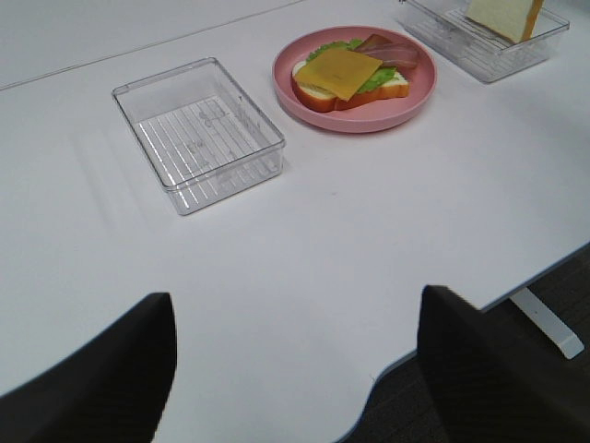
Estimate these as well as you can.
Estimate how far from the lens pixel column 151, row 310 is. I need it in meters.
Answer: 0.104
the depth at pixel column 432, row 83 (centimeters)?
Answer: 56.6
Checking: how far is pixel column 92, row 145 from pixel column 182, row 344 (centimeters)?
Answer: 29.0
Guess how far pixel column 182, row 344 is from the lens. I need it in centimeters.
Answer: 37.8
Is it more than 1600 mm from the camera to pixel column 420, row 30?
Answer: no
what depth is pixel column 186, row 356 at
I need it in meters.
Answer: 0.371
